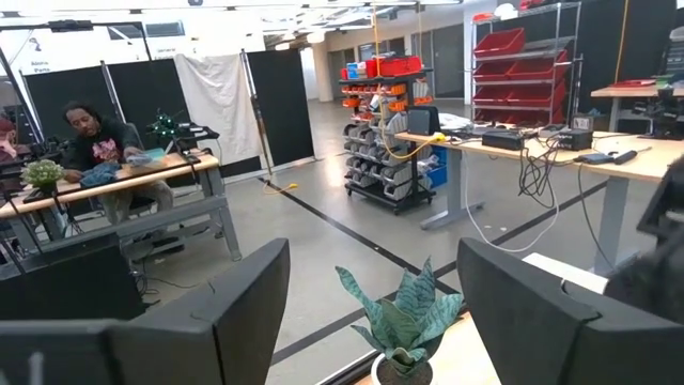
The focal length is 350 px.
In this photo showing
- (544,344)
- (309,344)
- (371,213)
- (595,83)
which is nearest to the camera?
(544,344)

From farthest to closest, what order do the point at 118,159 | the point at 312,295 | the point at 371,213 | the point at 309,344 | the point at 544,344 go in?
1. the point at 371,213
2. the point at 118,159
3. the point at 312,295
4. the point at 309,344
5. the point at 544,344

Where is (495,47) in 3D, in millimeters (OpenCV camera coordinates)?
(2111, -2075, 4818)

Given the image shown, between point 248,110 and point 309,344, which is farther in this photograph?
point 248,110

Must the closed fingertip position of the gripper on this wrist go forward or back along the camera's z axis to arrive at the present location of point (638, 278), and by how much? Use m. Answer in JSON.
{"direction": "forward", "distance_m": 0.143}

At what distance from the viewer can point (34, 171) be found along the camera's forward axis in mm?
2039

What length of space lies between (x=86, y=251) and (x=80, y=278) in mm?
148

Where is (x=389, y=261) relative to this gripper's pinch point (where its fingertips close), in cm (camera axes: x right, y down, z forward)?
(32.3, 47.2, 247.2)

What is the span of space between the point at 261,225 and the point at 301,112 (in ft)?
6.846

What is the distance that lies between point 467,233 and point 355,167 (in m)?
1.379

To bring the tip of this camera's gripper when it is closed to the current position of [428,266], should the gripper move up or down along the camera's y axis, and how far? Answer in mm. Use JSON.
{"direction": "down", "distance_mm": 86}

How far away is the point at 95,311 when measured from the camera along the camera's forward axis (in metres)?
1.981

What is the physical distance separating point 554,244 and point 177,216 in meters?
2.762

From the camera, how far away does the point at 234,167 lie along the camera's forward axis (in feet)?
15.211

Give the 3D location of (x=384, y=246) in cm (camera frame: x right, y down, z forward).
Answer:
(31.8, 41.1, 280.2)

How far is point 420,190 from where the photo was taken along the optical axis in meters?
3.518

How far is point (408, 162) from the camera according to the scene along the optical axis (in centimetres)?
330.7

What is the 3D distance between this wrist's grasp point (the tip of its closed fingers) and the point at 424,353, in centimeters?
37.9

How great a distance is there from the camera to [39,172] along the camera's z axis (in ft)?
6.716

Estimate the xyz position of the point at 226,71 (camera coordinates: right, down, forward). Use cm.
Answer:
(-147.6, -154.6, 427.9)

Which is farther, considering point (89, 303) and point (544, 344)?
point (89, 303)

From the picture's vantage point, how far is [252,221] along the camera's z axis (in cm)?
355.7

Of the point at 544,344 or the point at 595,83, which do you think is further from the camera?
the point at 595,83

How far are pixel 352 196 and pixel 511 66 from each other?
294.4cm

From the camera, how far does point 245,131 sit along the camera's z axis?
4.545 meters

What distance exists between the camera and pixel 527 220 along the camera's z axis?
289.7 centimetres
